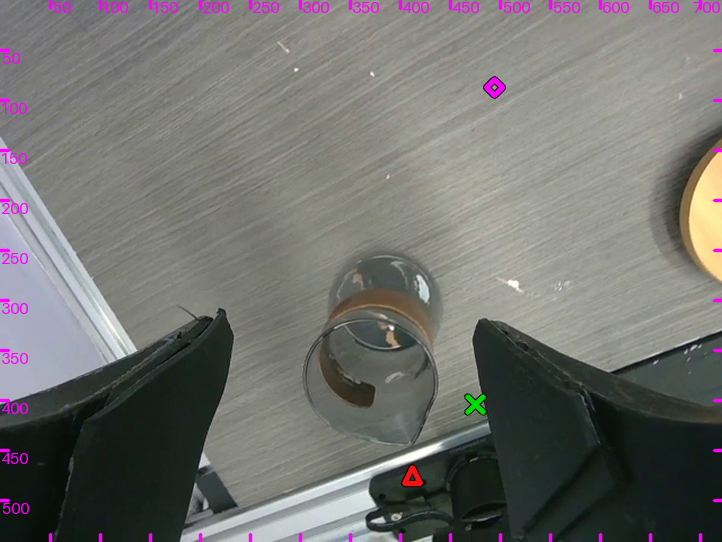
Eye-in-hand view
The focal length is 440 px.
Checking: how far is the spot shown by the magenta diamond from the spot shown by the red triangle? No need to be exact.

13 inches

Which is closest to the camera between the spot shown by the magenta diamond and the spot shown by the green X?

the spot shown by the magenta diamond

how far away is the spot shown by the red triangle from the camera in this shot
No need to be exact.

15 inches

